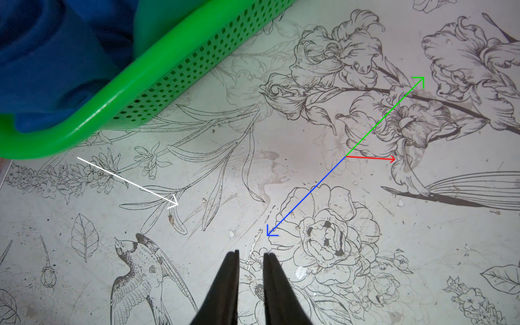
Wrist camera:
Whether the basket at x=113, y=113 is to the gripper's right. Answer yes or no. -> No.
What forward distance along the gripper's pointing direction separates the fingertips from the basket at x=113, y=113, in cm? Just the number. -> 5
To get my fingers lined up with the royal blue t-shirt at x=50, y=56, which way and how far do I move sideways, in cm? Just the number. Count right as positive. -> -8
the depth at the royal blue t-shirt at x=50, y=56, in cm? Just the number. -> 8
